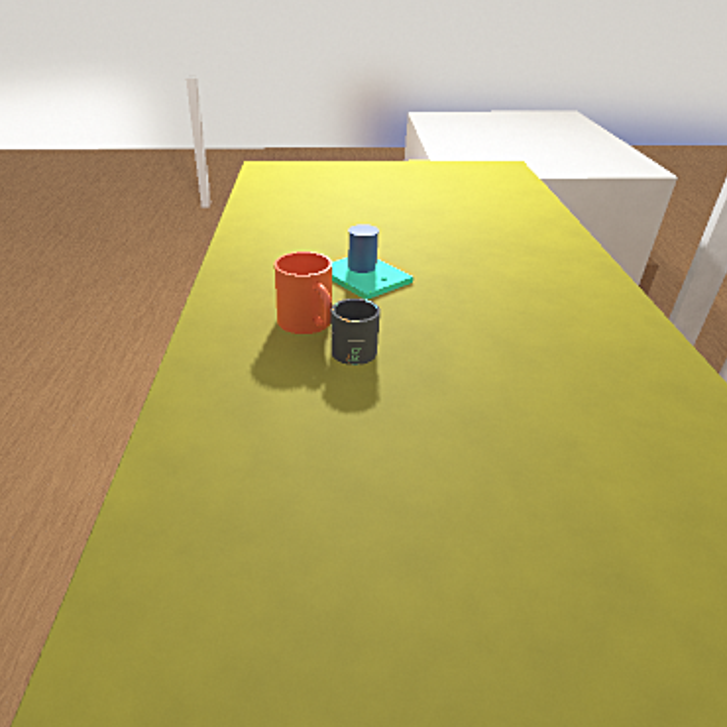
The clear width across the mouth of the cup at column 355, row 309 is 2 inches.
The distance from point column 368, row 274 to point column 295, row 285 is 7 inches.
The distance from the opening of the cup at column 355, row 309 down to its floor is 2 inches.
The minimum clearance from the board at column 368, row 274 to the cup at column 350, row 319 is 4 inches.
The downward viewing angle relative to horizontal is 34°.
